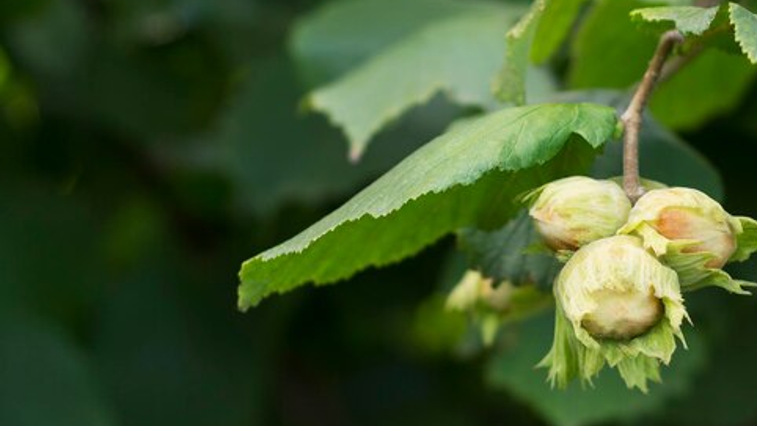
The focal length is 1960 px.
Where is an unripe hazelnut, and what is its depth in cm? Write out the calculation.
Position in the image: (611, 288)
Opposite edges: (569, 261), (658, 319)
Apparent size = √((658 − 569)² + (319 − 261)²) = 106 px
Real size ≈ 1.8 cm
Depth = focal length × real size / apparent size = 1960 × 1.8 / 106 = 33.3 cm
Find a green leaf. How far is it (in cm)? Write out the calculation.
Position in the image: (431, 195)
Opposite edges: (239, 293), (613, 110)
Apparent size = √((613 − 239)² + (293 − 110)²) = 416 px
Real size ≈ 7.4 cm
Depth = focal length × real size / apparent size = 1960 × 7.4 / 416 = 34.9 cm
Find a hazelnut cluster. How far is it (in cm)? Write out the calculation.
Position in the image: (630, 271)
Opposite edges: (542, 362), (712, 198)
Apparent size = √((712 − 542)² + (362 − 198)²) = 236 px
Real size ≈ 4.0 cm
Depth = focal length × real size / apparent size = 1960 × 4.0 / 236 = 33.2 cm
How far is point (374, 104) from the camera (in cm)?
46.4
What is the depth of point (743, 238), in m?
0.346
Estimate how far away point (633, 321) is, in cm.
32.4
